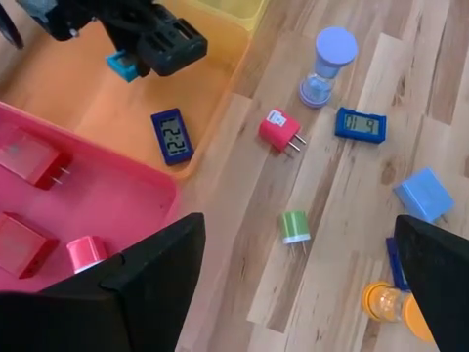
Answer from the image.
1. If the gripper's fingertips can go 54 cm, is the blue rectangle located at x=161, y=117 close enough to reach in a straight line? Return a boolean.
True
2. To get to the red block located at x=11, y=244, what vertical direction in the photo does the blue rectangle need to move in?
Down.
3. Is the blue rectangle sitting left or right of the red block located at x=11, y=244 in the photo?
Right.
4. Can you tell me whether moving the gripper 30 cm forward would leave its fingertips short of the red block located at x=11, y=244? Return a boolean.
False
